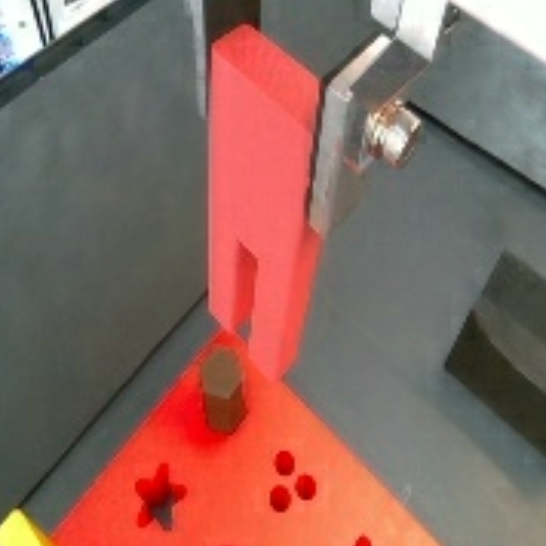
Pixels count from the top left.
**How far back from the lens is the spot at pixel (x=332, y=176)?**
The spot at pixel (x=332, y=176) appears at a camera distance of 120 mm.

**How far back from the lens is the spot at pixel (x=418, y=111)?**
The spot at pixel (x=418, y=111) appears at a camera distance of 627 mm.

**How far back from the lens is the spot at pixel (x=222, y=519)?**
The spot at pixel (x=222, y=519) appears at a camera distance of 348 mm.

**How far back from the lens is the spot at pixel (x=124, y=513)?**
The spot at pixel (x=124, y=513) appears at a camera distance of 347 mm.

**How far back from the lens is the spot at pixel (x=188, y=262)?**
The spot at pixel (x=188, y=262) appears at a camera distance of 474 mm.

